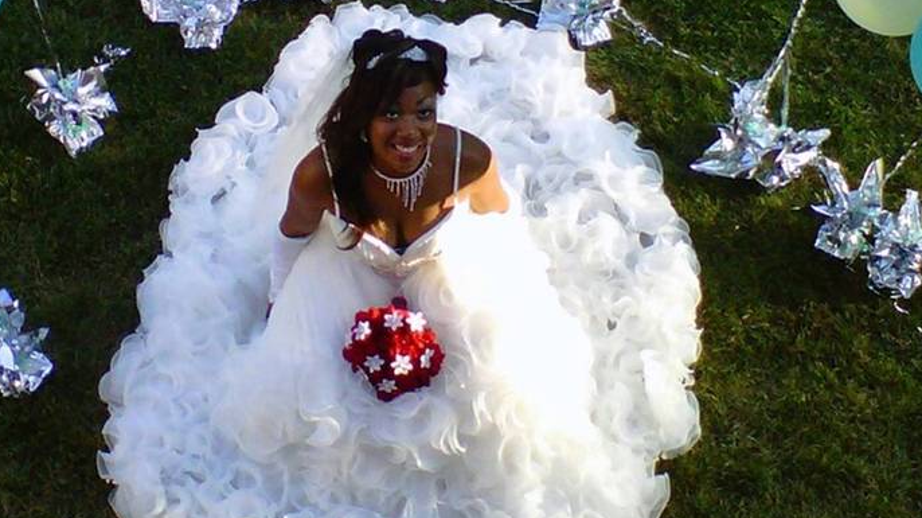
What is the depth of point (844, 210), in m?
4.234
